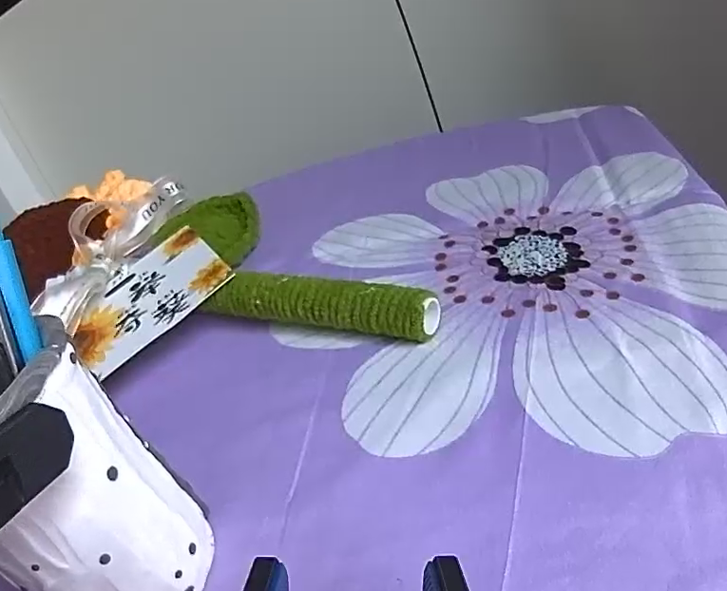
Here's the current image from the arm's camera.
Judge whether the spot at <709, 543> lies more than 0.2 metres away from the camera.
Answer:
No
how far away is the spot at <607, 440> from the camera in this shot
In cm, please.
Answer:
About 17.4 centimetres
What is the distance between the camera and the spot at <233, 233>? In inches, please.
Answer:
About 15.4 inches
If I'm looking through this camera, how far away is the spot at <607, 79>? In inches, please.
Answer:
About 23.4 inches
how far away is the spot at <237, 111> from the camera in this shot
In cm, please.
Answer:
About 66.7 centimetres
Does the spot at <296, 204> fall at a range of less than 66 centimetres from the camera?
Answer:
Yes
